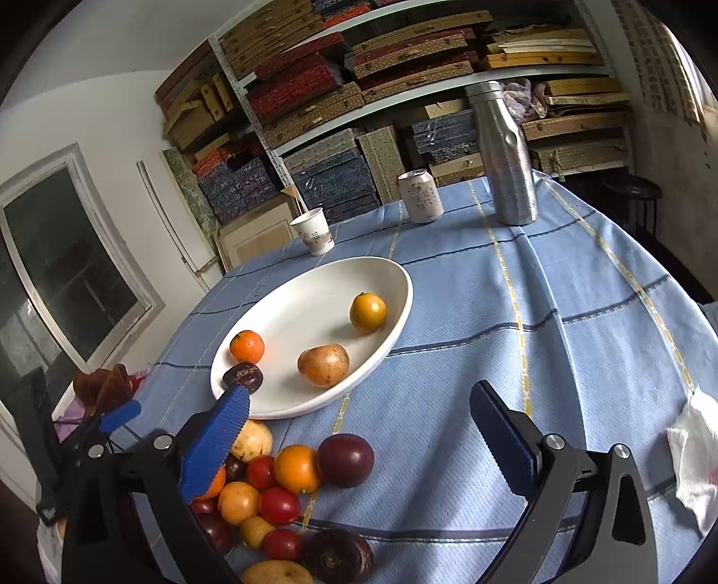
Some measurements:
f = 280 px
The surface at (224, 436) is how far from the surface at (579, 351)?
a. 132 centimetres
b. 42 centimetres
c. 24 centimetres
d. 74 centimetres
c
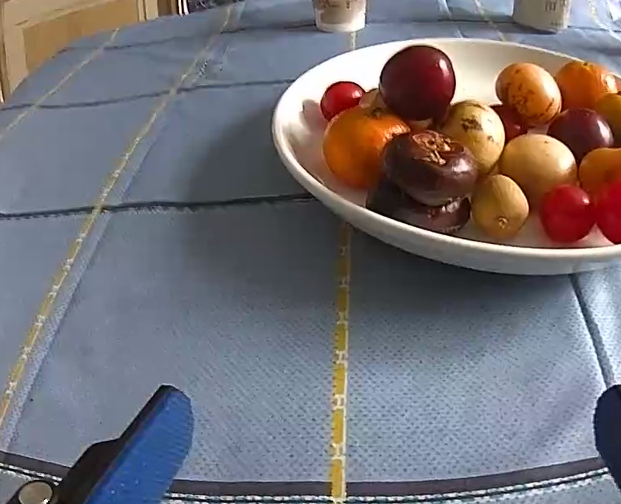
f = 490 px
The surface at (99, 397) is how far from the surface at (444, 390)?
a. 28 centimetres
b. 14 centimetres
b
